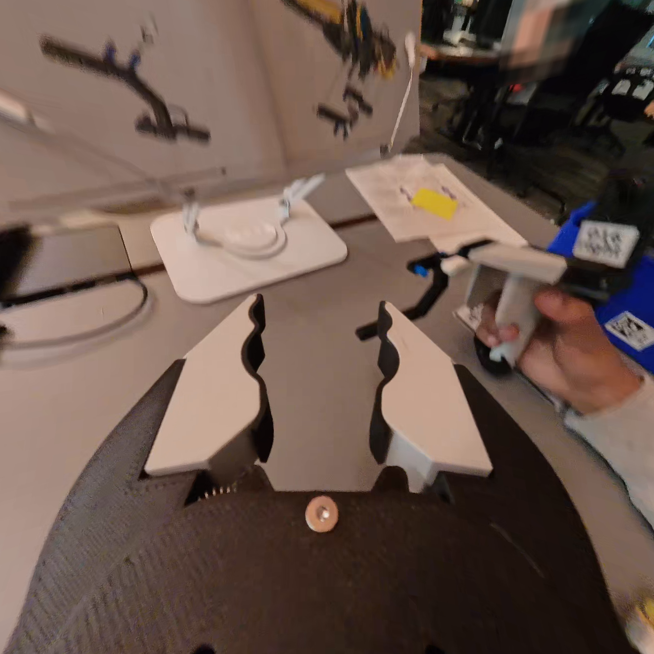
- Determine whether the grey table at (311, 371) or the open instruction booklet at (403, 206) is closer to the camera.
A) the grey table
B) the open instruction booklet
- A
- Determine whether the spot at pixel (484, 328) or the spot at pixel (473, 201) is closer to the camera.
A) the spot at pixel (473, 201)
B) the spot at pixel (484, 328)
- B
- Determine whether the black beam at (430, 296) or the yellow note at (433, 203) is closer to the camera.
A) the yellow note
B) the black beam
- B
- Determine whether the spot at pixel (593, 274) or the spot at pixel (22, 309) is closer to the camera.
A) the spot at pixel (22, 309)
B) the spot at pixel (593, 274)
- B
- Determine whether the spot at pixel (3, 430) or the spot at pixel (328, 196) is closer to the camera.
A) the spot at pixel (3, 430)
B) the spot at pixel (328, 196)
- A
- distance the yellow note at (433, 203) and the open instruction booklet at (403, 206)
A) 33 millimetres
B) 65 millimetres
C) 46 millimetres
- B
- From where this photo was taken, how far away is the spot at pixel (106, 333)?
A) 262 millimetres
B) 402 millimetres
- A
